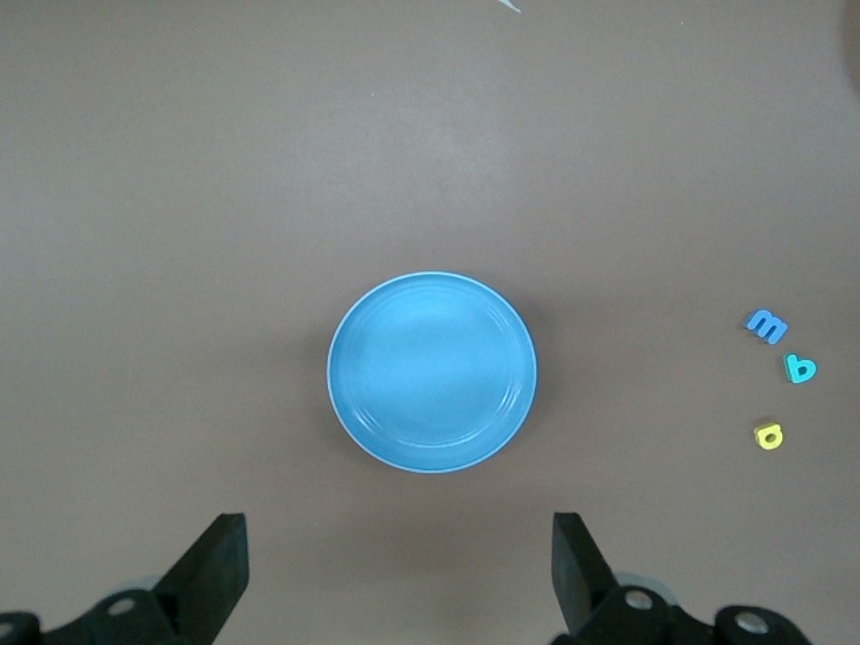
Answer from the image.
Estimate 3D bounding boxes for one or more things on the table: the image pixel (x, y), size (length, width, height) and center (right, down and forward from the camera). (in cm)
1. blue plate: [429, 372]; [19.3, 19.2, 2.0]; [0.3, 4.9, 50.6] cm

